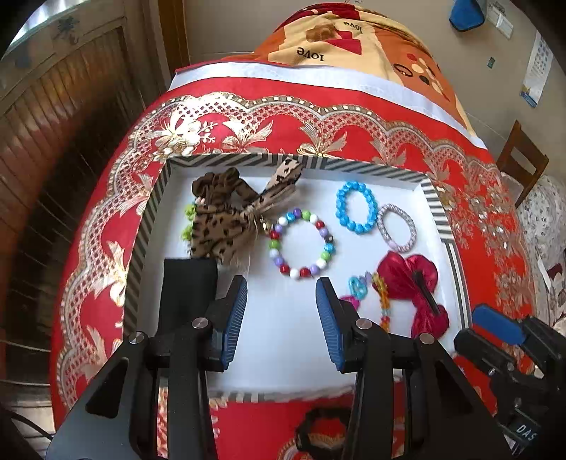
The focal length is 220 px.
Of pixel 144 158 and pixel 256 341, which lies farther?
pixel 144 158

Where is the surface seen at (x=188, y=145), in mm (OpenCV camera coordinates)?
(-133, -125, 279)

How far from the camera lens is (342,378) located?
15.9 centimetres

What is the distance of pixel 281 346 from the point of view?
17.1 centimetres

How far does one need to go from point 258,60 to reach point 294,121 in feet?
0.515

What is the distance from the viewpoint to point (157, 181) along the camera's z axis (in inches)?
7.80

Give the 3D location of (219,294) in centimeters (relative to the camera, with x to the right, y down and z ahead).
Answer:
(-5.6, 5.7, 18.8)

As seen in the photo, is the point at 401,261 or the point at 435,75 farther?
the point at 435,75

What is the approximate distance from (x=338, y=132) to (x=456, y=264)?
0.786 ft

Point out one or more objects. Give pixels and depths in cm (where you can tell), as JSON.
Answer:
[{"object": "orange bead strand", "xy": [382, 297]}, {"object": "dark ring", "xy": [318, 428]}, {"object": "striped-rim white tray", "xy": [354, 165], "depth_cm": 23.7}, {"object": "blue bracelet", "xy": [356, 207]}, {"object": "wooden shuttered cabinet", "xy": [53, 124]}, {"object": "red patterned cloth", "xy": [318, 124], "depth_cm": 28.6}]

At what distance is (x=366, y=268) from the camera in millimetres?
212

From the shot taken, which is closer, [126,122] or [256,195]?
[256,195]

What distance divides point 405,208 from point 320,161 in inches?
5.14

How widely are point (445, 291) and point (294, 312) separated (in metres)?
0.185

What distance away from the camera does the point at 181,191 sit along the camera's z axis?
235 millimetres

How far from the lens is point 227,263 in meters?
0.175

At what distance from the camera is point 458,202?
27.8cm

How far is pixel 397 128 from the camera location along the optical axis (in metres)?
0.296
